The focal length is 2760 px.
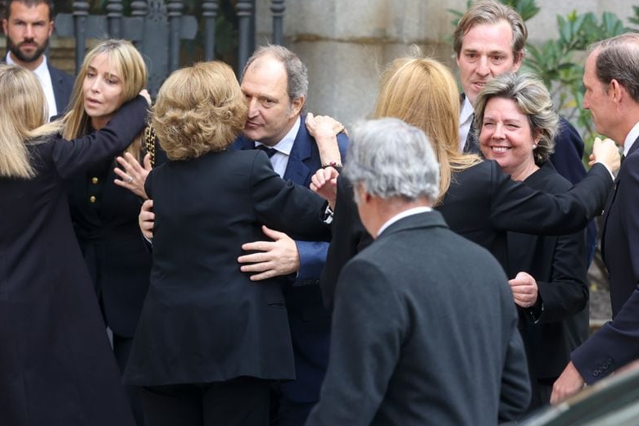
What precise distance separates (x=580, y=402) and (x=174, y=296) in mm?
3972

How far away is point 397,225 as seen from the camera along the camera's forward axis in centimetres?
678

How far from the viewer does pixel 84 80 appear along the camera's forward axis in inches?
432

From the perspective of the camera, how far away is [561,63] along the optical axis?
14.7 metres

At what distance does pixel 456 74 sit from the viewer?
1568cm

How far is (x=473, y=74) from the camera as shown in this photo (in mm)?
10834

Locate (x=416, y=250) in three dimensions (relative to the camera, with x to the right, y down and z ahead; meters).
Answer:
(0.23, 0.09, 6.66)

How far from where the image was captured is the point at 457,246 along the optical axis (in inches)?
270

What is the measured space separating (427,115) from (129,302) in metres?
2.96

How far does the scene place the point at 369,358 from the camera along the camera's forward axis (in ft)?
21.0

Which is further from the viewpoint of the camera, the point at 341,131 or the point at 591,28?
the point at 591,28

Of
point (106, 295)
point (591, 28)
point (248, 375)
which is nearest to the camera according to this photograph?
point (248, 375)

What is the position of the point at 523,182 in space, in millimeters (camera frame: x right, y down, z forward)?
(706, -106, 9513)

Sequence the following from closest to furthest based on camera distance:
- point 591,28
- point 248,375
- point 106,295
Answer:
point 248,375 → point 106,295 → point 591,28

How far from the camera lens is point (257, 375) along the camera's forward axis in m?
9.30

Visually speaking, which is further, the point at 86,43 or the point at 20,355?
the point at 86,43

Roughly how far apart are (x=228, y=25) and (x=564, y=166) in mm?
5948

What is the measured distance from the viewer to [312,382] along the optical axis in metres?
10.1

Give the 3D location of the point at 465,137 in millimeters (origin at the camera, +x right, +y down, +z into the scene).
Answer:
(561, -291, 10576)

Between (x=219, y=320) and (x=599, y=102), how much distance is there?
147 cm

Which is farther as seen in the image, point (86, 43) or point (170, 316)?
point (86, 43)

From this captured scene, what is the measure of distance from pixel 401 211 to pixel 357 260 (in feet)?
1.15

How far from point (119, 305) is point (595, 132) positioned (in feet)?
14.7
